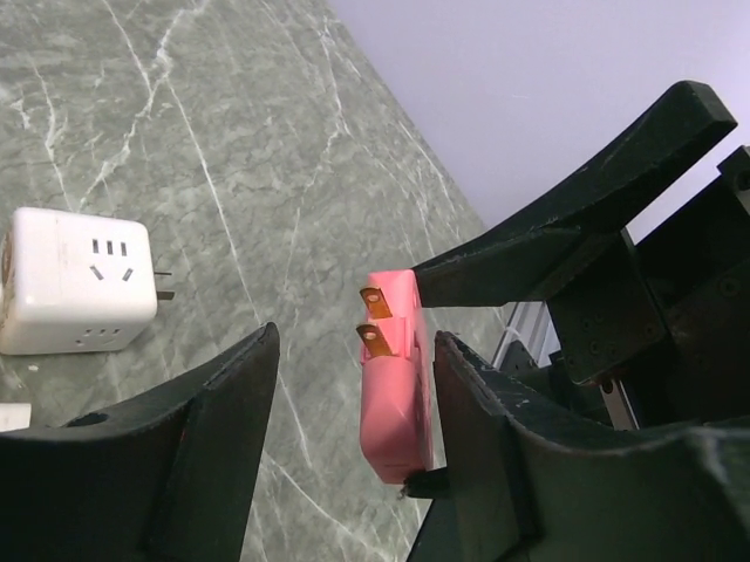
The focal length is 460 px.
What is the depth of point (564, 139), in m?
0.636
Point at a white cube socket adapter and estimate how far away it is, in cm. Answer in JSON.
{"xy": [79, 287], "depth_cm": 20.5}
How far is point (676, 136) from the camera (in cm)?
13.1
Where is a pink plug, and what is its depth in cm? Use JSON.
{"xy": [394, 422], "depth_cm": 12.6}
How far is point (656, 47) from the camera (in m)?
0.551
